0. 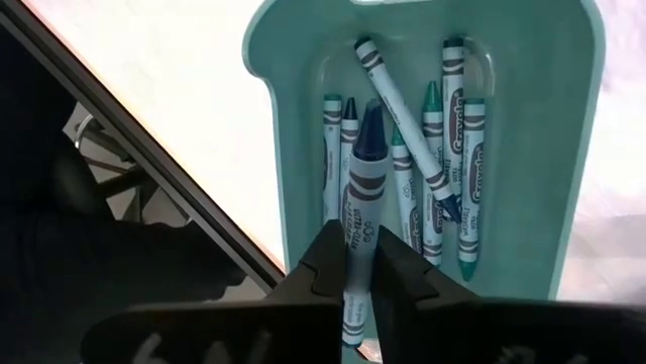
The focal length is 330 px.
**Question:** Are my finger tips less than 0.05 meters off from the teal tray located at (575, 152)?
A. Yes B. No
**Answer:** B.

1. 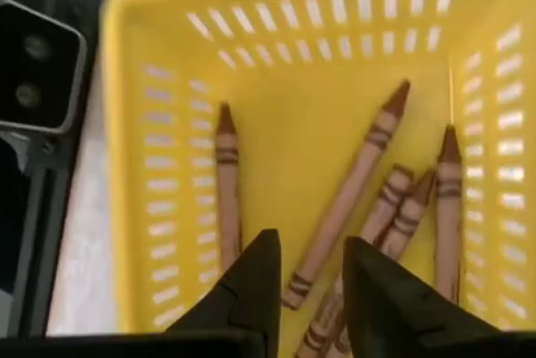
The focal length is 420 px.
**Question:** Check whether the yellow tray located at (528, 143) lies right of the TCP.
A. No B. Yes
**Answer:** B.

